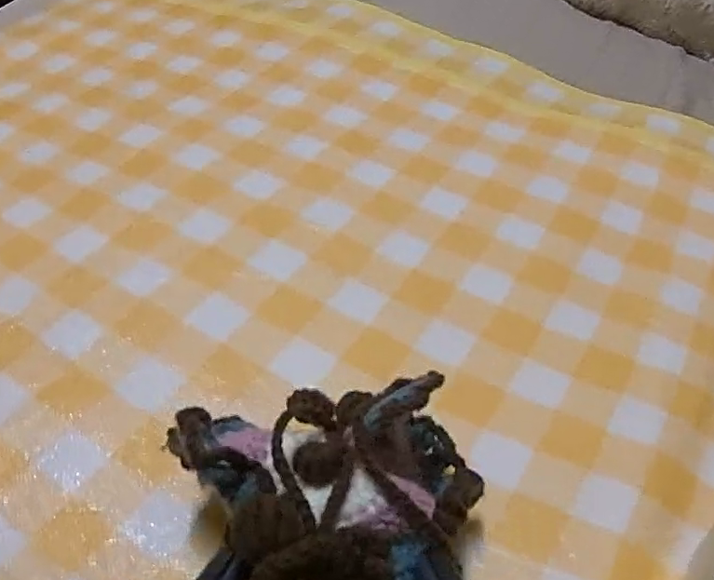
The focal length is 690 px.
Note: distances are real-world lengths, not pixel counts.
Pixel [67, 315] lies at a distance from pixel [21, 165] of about five inches.
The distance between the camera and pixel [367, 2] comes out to twenty inches.
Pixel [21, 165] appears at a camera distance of thirteen inches.
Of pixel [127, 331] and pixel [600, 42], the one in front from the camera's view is pixel [127, 331].
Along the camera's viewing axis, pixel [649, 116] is fifteen inches out.
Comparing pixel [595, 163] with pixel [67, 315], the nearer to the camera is pixel [67, 315].
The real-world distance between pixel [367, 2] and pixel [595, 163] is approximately ten inches.
